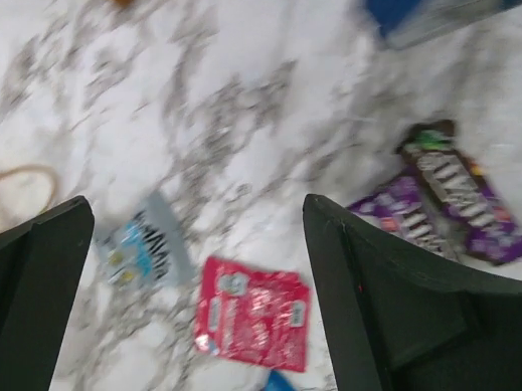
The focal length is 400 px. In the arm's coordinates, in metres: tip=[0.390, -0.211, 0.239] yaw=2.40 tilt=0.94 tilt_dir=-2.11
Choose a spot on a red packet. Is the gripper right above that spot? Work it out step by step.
Red packet: pixel (250, 311)
Where the gripper would land: (268, 185)
Offset right in the image: about -0.016 m
Offset up in the image: about -0.115 m
Image right, in the arm's axes = (cos(yaw), sin(yaw)) = (cos(2.40), sin(2.40)) = (-0.737, 0.675)
Image up, in the arm's axes = (-sin(yaw), cos(yaw)) = (-0.675, -0.737)
Move = offset right * image right + offset up * image up = -0.016 * (-0.737, 0.675) + (-0.115) * (-0.675, -0.737) = (0.089, 0.074) m
Goal = tip + move = (0.390, -0.211) + (0.089, 0.074) = (0.479, -0.137) m
Length of the move = sqrt(0.089^2 + 0.074^2) = 0.116 m
Lined up (within 0.02 m)? 0.116 >= 0.02, so no
